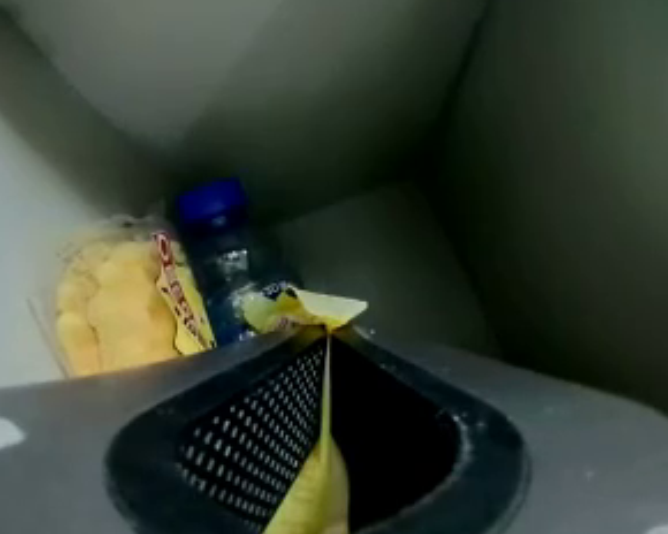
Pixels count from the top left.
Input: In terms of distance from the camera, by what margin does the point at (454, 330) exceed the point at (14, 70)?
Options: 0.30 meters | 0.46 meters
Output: 0.30 meters
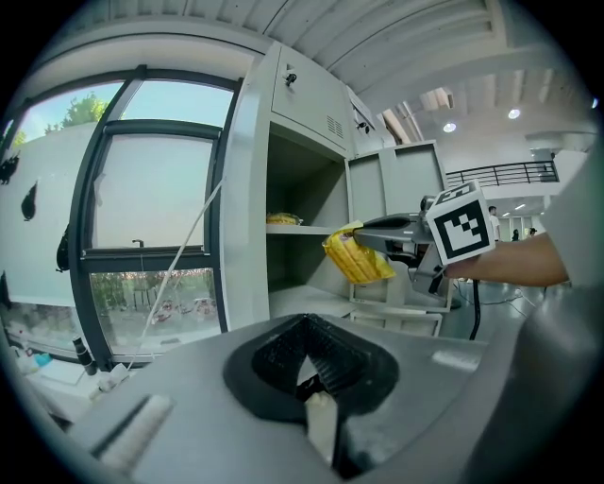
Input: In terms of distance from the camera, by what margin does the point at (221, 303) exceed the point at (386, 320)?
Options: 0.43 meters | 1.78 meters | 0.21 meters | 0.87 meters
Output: 0.43 meters
